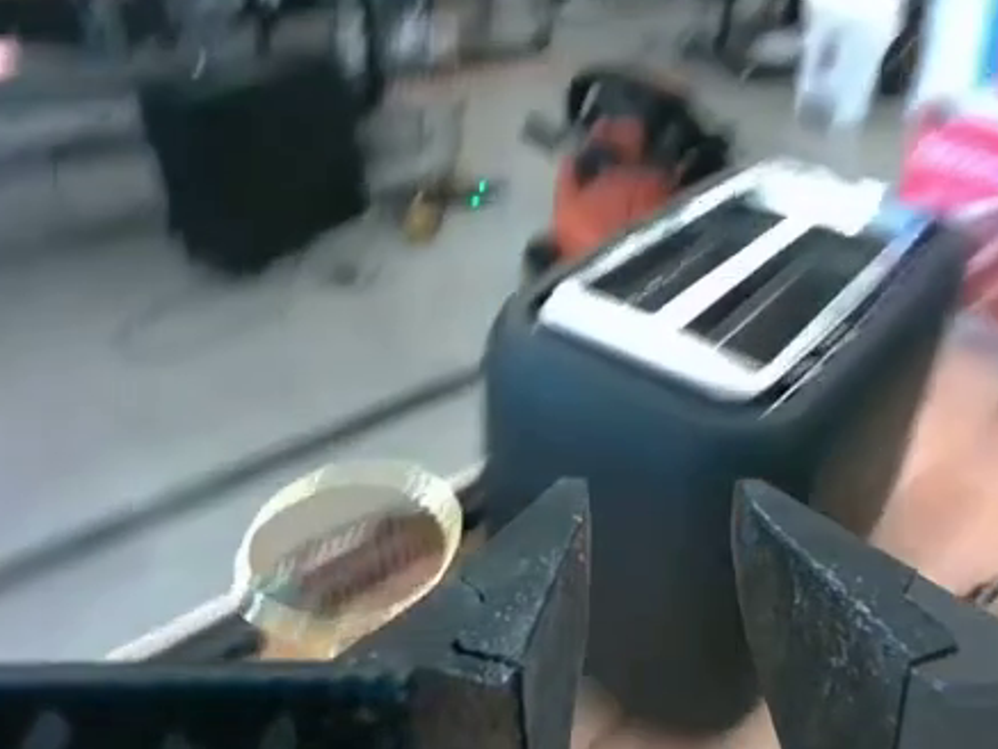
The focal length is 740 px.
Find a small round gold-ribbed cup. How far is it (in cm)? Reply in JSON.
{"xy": [352, 537], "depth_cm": 30.0}
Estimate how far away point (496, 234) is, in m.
2.578
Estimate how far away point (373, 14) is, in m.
3.263
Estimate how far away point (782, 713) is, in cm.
8.5
